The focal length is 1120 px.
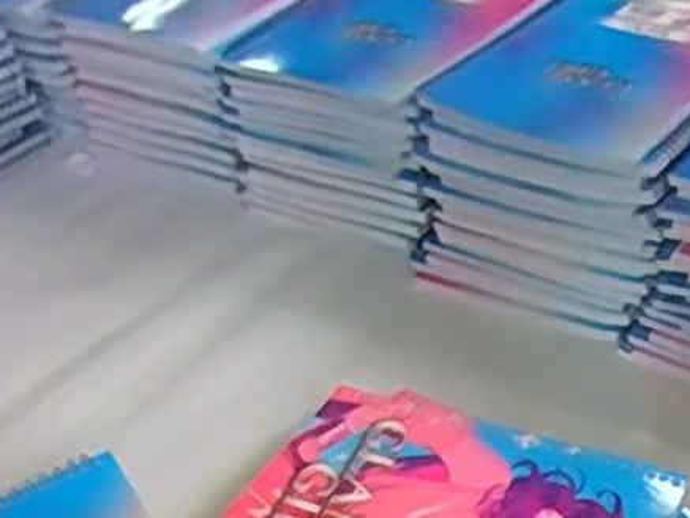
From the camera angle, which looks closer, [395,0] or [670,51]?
[670,51]

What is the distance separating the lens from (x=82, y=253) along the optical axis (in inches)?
33.65

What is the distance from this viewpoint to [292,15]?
82.9 cm

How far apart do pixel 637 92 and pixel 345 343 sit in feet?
0.773

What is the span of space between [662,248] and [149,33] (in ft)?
1.827

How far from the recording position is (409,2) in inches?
32.76

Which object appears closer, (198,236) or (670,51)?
(670,51)

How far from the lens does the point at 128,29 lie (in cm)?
99.3

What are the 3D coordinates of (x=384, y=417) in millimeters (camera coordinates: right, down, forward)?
(21, 83, 589)

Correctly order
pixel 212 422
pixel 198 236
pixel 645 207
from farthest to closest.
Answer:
pixel 198 236 > pixel 212 422 > pixel 645 207

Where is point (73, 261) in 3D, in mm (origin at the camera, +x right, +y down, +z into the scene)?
(-191, 4, 848)

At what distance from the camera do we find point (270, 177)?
83.5cm

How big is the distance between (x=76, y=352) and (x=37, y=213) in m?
0.207

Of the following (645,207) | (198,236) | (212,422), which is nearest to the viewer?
(645,207)

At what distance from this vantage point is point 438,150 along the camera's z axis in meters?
0.686

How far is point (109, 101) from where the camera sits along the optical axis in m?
0.893

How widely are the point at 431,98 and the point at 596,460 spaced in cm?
25.6

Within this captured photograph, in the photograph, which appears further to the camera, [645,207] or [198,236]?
[198,236]

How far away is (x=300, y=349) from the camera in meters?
0.710

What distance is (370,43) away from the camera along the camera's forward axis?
2.517 ft

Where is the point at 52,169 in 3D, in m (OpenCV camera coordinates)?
(-0.230, -0.069, 0.960)

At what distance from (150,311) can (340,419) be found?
0.724 ft
